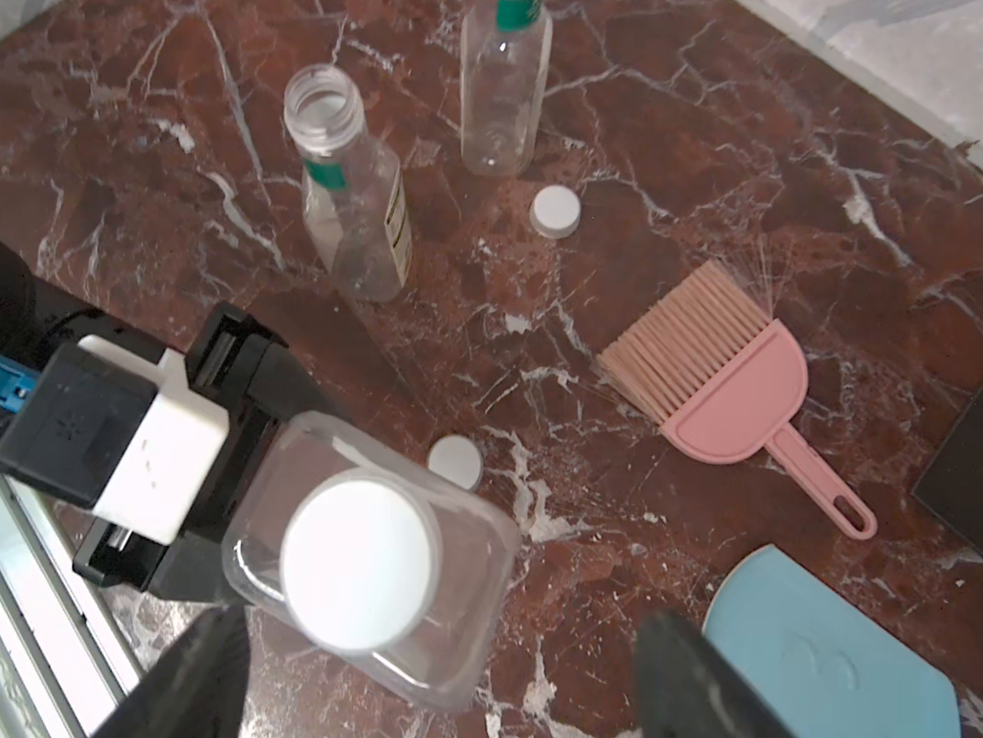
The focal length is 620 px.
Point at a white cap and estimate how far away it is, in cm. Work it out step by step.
Position in the image: (361, 538)
Edges: (283, 539), (433, 591)
Apparent size = √((433 - 283)² + (591 - 539)²) = 159 px
Actual size ≈ 3.7 cm
Depth = focal length · actual size / apparent size = 620 · 3.7 / 159 = 14.4 cm
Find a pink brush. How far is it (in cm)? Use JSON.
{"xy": [710, 362], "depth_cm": 45.6}
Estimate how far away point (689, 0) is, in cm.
59.3
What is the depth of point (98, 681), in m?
0.40
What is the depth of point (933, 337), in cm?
46.4
